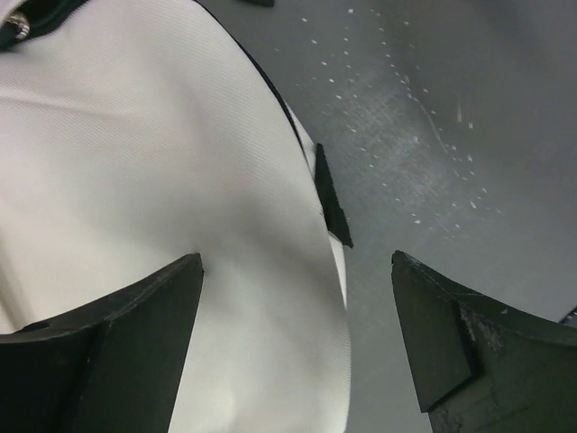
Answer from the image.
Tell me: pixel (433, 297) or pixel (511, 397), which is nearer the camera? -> Pixel (511, 397)
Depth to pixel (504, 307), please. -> 0.088 meters
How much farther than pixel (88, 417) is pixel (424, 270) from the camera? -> 0.046 meters
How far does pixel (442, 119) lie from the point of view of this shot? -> 0.242 meters
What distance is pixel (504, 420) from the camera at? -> 0.072 meters
